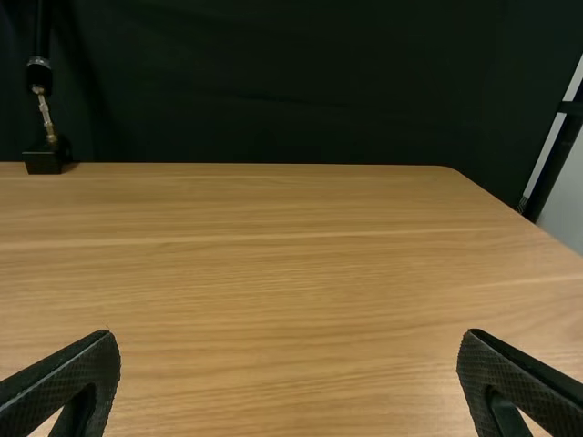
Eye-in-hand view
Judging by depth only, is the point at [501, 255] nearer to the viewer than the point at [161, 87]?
Yes.
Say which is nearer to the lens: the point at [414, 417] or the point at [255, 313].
For the point at [414, 417] versus the point at [255, 313], closer to the camera is the point at [414, 417].
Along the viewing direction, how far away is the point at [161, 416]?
The camera sees the point at [161, 416] at a depth of 0.232 metres.
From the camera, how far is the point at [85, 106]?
The point at [85, 106] has a depth from the camera of 0.618 metres.
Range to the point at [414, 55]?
The image puts the point at [414, 55] at a depth of 0.623 metres.
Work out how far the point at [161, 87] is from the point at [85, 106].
Between the point at [161, 87] and the point at [85, 106], the distance is 0.141 metres.
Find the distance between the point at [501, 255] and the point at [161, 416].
The actual distance between the point at [501, 255] and the point at [161, 416] is close to 0.408 metres.
